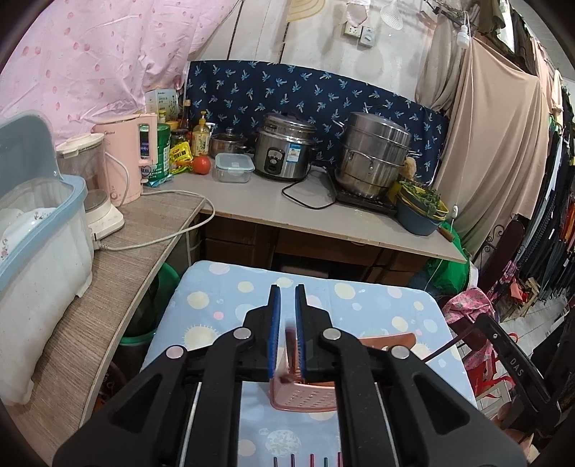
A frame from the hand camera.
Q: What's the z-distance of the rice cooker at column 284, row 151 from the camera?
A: 82.2 cm
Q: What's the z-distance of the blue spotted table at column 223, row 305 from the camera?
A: 41.7 cm
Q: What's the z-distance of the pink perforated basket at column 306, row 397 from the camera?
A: 21.8 cm
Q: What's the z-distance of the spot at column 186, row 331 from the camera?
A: 34.6 cm
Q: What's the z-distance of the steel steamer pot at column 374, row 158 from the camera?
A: 74.1 cm
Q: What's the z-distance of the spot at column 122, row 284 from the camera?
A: 31.1 cm
